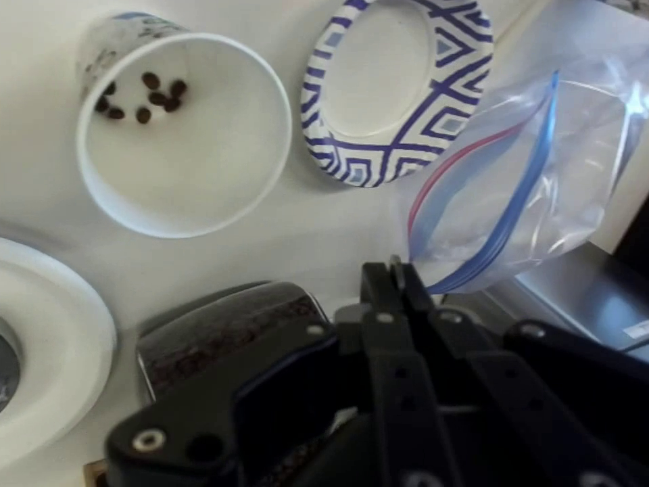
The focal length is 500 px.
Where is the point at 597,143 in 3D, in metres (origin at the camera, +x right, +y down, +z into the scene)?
(0.228, -0.083, 0.429)

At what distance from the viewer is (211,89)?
10.39 inches

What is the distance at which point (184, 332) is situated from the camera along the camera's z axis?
342 mm

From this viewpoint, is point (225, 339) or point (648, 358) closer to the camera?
point (225, 339)

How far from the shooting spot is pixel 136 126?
0.967 ft

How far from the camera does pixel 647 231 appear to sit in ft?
2.32

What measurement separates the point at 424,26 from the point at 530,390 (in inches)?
12.61

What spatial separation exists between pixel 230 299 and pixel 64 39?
0.20 m

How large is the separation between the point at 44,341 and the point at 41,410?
7.0 cm

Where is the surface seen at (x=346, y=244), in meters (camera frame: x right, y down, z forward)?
(0.019, 0.001, 0.450)

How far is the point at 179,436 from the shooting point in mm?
84

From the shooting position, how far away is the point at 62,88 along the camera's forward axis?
0.869ft

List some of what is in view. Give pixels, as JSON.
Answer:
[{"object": "clear zip bag", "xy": [577, 162]}]

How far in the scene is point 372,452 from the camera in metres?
0.08

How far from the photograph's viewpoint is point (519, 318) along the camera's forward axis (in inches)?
20.70

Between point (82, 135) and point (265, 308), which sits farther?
point (265, 308)

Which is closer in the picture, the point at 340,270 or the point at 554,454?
the point at 554,454

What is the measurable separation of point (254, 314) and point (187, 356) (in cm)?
5.3
